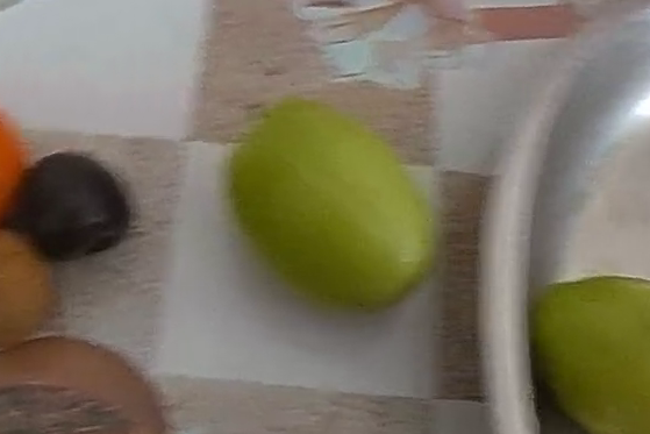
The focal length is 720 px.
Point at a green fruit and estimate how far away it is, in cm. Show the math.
Location: (333, 210)
Opposite edges: (253, 129), (411, 288)
Size in pixels = sqrt((411 - 253)^2 + (288 - 129)^2) = 224 px
True size ≈ 4.7 cm
Distance = focal length * true size / size in pixels = 720 * 4.7 / 224 = 15.1 cm
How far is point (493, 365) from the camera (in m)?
0.134
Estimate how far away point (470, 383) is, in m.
0.165
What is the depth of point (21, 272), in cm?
14.8
